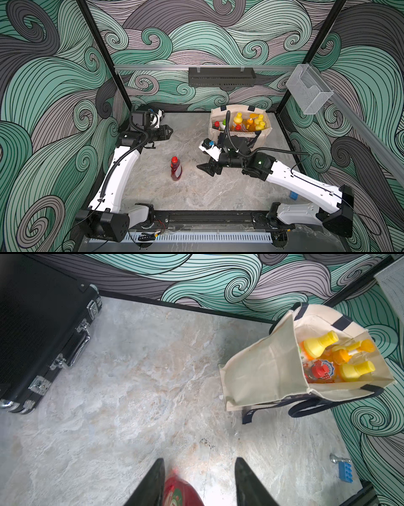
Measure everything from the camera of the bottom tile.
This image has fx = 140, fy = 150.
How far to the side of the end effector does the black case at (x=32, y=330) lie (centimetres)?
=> 32.0 centimetres left.
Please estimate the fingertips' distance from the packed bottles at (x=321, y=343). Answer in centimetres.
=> 41.8 centimetres.
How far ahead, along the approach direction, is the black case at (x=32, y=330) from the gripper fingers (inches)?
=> 8.8 inches.
